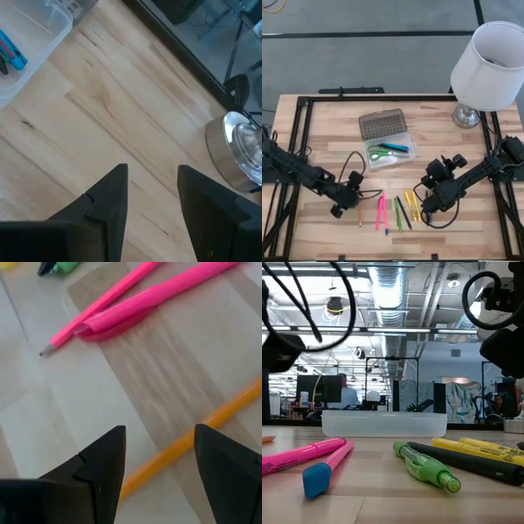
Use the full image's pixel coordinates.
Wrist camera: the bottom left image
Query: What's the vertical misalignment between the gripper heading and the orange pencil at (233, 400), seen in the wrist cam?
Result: You need 0.009m up.
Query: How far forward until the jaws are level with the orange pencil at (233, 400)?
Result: 0.023m or so.
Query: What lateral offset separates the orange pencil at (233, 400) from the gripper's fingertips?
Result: 0.041m right to line up with the orange pencil at (233, 400).
